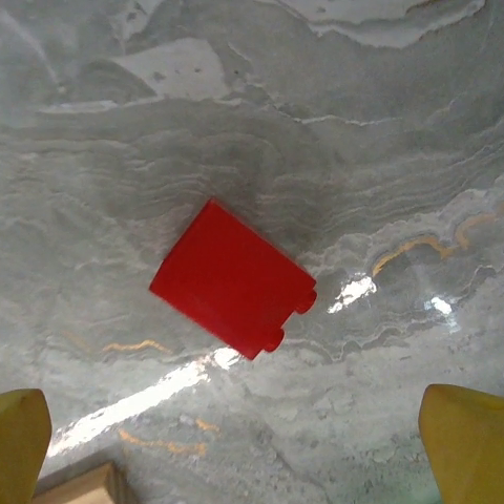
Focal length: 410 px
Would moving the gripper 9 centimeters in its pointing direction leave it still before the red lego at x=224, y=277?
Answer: no
